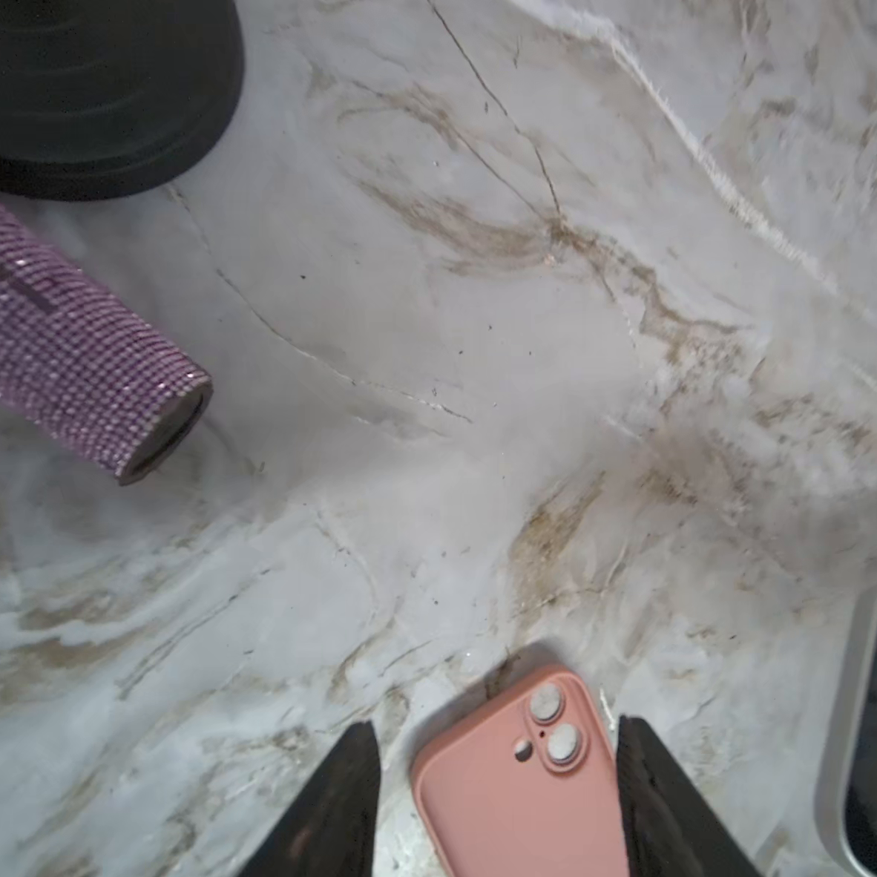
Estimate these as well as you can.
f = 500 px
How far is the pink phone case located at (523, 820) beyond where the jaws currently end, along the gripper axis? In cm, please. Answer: 5.8 centimetres
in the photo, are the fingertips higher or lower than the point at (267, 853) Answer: Higher
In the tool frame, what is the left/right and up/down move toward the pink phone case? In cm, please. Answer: Right 1.0 centimetres and down 11.8 centimetres
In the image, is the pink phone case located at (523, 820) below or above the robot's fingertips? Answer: Below
